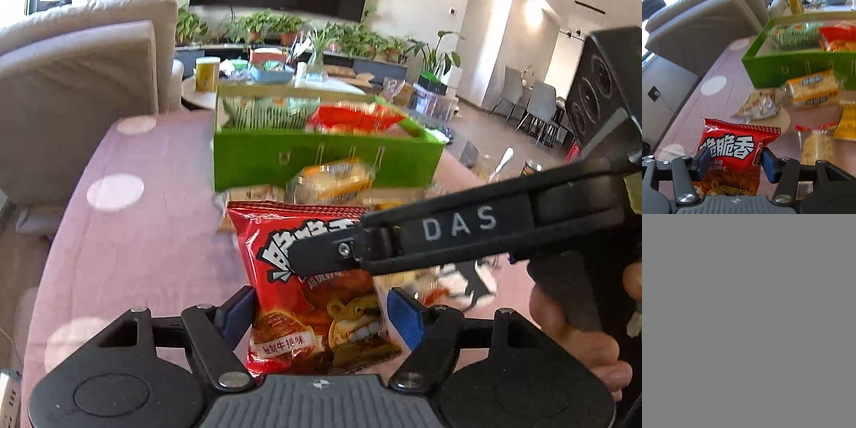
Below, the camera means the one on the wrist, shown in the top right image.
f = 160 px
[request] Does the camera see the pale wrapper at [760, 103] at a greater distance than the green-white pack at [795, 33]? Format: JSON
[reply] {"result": false}
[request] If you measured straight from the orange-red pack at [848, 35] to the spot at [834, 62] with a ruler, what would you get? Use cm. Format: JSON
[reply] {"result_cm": 8.1}
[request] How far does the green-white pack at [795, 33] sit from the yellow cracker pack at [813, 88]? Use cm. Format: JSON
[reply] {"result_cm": 14.9}
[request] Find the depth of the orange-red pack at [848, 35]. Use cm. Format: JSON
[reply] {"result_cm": 21.9}
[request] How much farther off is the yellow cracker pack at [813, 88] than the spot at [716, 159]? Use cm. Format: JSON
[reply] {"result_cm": 6.9}
